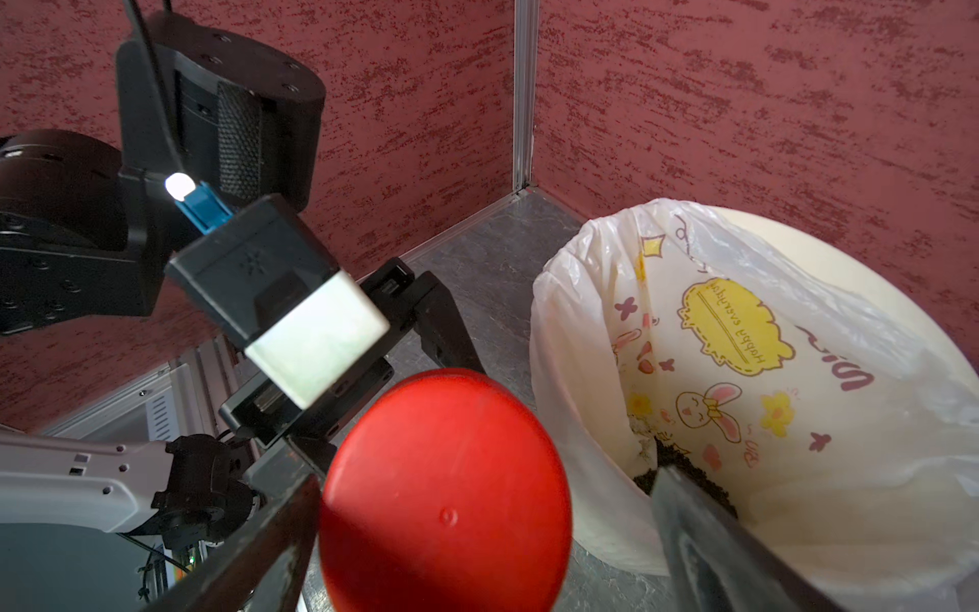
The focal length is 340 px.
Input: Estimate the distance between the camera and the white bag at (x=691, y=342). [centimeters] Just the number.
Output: 34.0
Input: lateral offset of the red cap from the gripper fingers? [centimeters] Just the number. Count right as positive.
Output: -0.9
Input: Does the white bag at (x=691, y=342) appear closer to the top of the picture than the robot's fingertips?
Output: yes
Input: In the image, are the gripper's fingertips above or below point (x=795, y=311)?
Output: below
